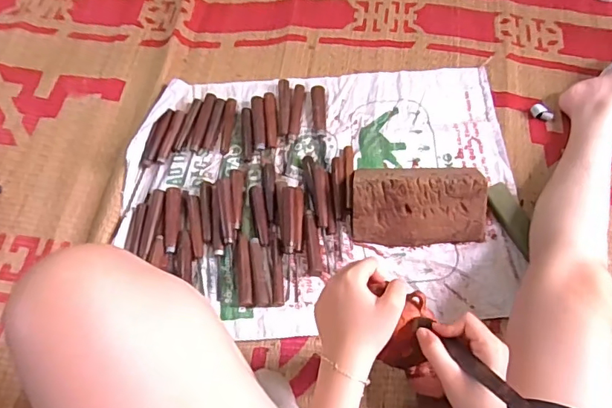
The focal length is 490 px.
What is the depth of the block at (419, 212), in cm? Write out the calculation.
Edge pixels: (352, 208), (486, 206)
Physical size ≈ 21.3 cm
Size in the image = sqrt((486 - 352)^2 + (208 - 206)^2) = 134 px
Distance from the camera = focal length * physical size / size in the image = 490 * 21.3 / 134 = 77.9 cm
